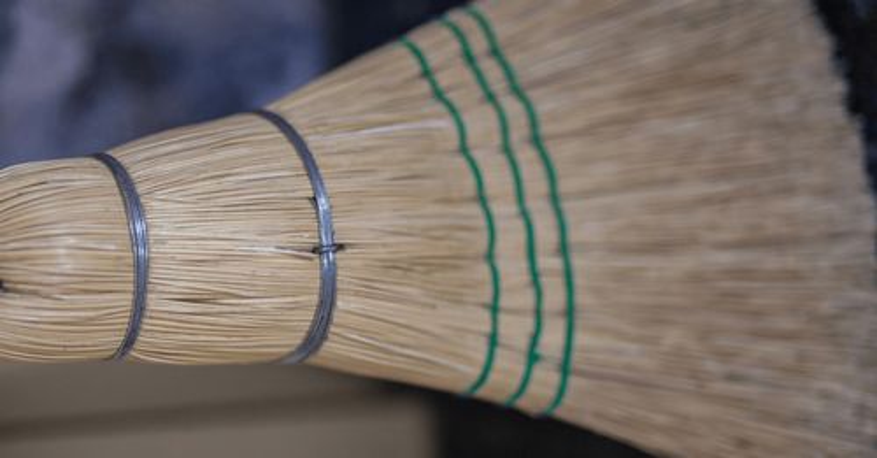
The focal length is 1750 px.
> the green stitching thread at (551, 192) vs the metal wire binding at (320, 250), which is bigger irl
green stitching thread
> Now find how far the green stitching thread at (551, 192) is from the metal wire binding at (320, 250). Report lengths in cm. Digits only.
12.5
